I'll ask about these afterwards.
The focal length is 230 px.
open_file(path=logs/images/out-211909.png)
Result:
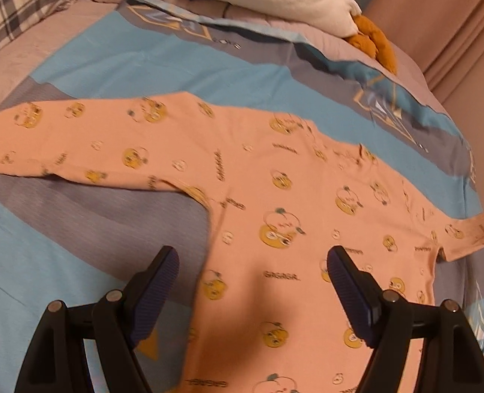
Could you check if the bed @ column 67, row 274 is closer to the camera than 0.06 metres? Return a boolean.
false
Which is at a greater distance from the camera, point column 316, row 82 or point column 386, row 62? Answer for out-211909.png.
point column 386, row 62
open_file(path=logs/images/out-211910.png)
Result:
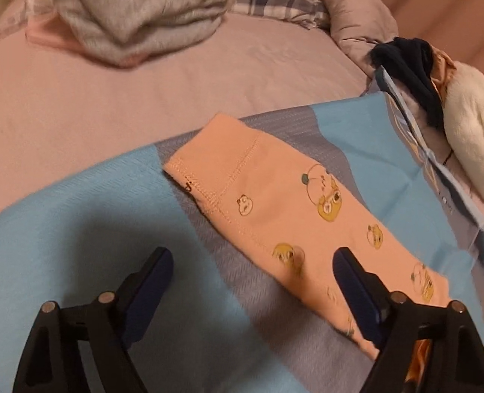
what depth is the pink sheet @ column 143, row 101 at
0.165 metres
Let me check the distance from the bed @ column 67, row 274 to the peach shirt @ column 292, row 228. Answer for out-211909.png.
0.217 metres
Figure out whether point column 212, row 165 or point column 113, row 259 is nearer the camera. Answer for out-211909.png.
point column 113, row 259
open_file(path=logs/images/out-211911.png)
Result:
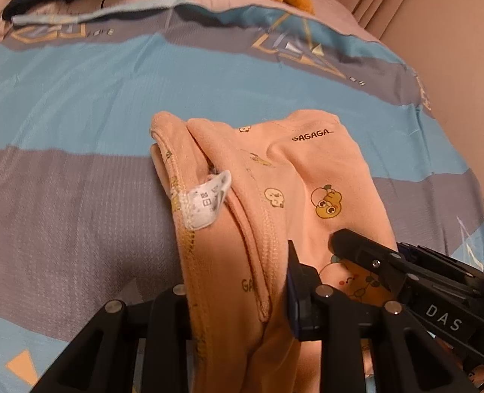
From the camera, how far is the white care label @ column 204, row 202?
0.095 metres
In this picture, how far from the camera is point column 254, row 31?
0.418 metres
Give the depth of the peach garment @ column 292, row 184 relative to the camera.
0.146 metres
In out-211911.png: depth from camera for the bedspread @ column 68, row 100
0.199 metres
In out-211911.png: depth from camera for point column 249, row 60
0.347 metres
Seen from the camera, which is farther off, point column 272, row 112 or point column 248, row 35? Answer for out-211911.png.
point column 248, row 35
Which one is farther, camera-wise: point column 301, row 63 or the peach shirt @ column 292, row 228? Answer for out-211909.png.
point column 301, row 63
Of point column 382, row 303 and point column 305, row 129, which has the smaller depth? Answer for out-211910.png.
point column 382, row 303
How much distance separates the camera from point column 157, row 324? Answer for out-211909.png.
0.149 metres
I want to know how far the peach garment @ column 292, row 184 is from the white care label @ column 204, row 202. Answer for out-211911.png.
0.071 metres
